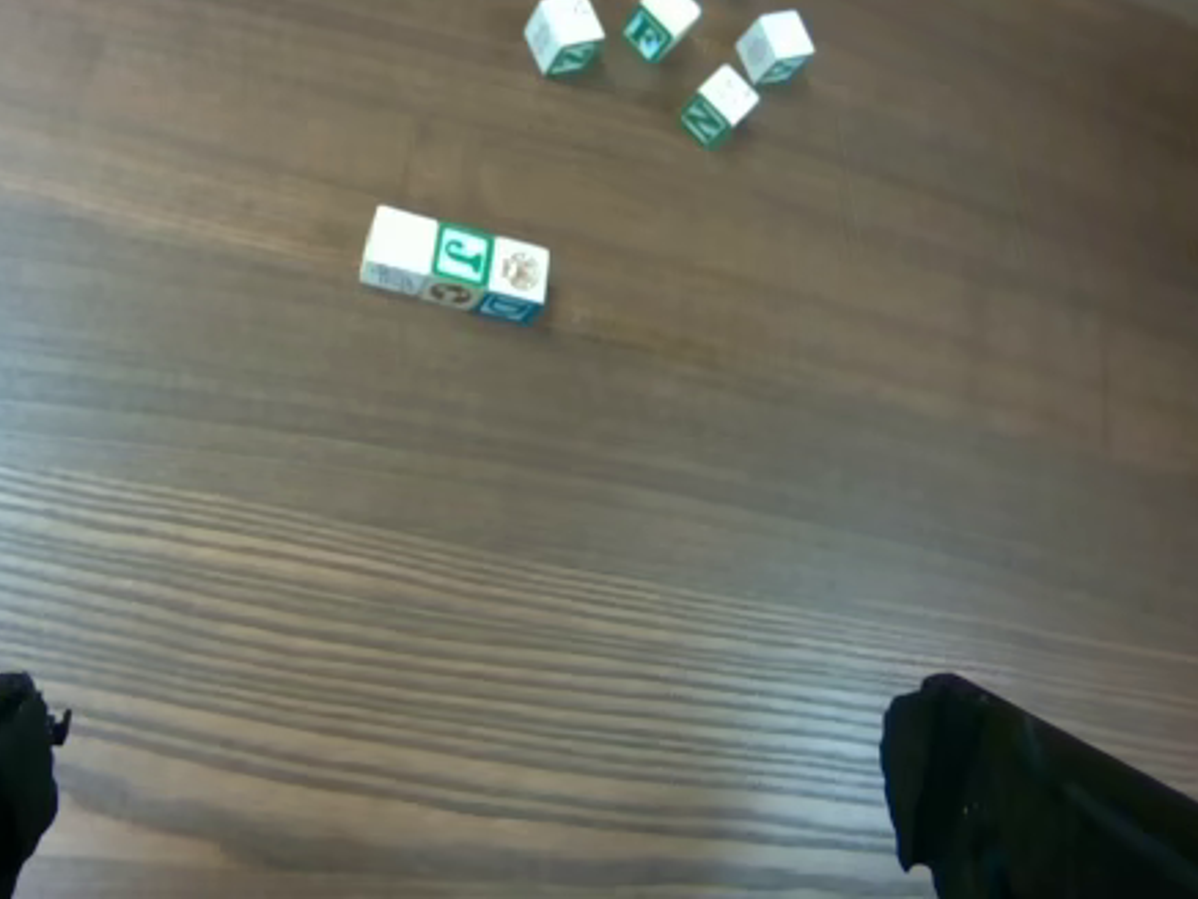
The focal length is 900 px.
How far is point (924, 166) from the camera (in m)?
0.59
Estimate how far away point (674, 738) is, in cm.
43.6
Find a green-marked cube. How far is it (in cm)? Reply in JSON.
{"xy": [663, 17], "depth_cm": 52.2}
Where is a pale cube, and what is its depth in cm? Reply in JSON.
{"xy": [567, 34], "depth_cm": 49.7}
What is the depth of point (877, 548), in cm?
49.9
